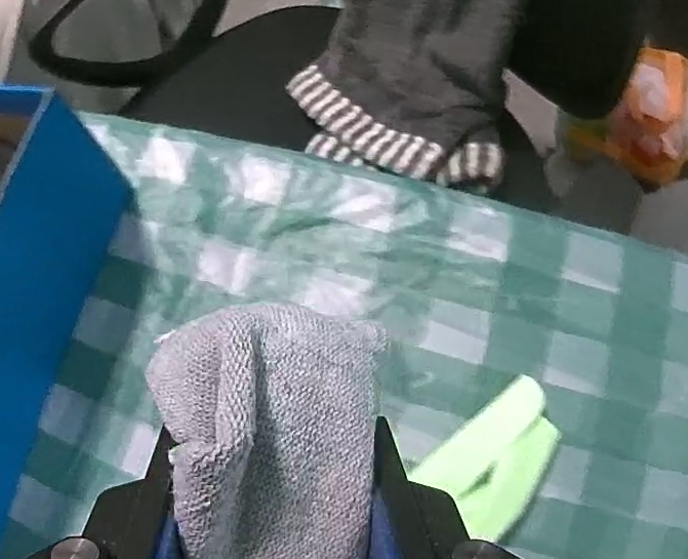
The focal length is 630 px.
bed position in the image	not in frame
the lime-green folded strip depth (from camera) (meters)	0.307
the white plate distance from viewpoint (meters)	white plate not visible
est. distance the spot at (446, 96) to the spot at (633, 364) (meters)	0.379
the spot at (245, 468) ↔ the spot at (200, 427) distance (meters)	0.009
